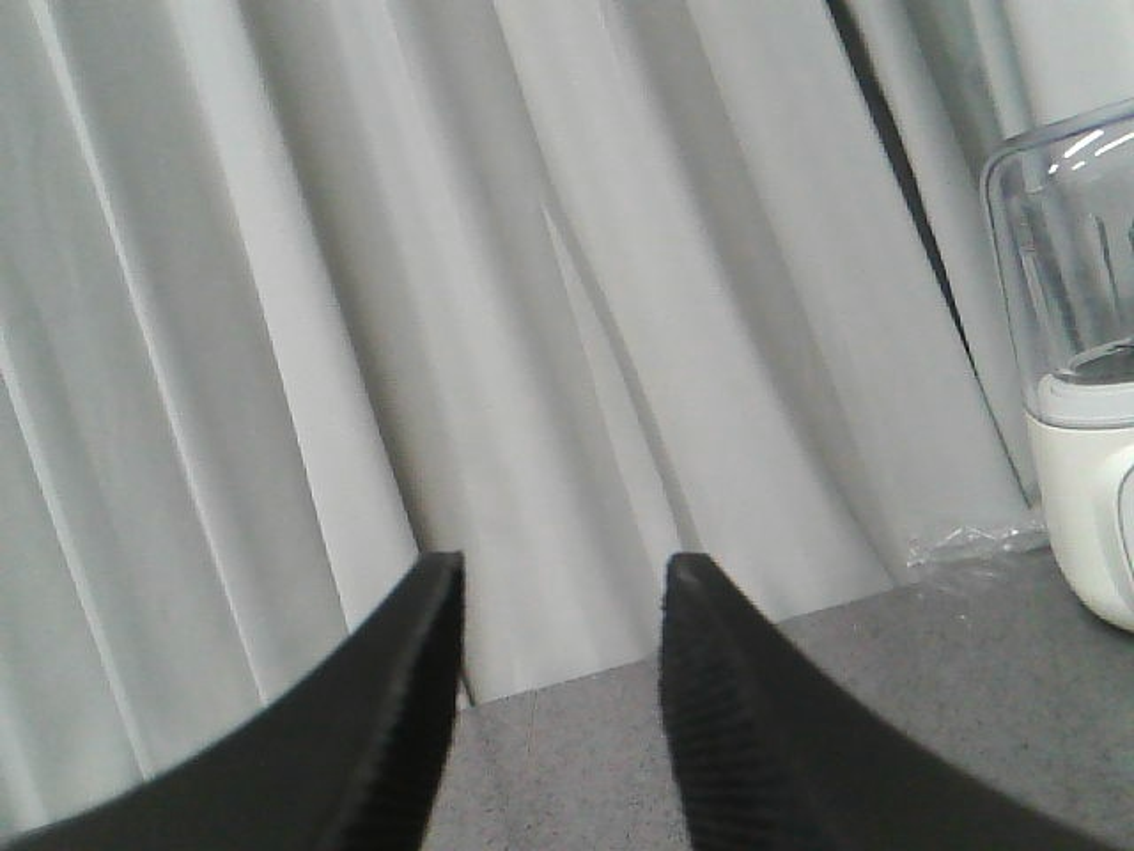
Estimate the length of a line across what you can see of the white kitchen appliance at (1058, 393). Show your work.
Physical span ≈ 34.2 cm
Edge pixels: (1058, 123), (1058, 561)
Span in the image = 561 − 123 = 438 px
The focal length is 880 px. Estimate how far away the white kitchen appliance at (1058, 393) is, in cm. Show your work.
Depth = focal length × physical span ÷ span in the image = 880 × 34.2 ÷ 438 = 68.7 cm
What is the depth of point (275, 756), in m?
0.070
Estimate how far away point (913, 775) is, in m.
0.070
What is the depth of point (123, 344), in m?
0.807
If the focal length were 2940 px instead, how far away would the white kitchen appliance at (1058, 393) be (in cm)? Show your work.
Depth = focal length × physical span ÷ span in the image = 2940 × 34.2 ÷ 438 = 229.6 cm
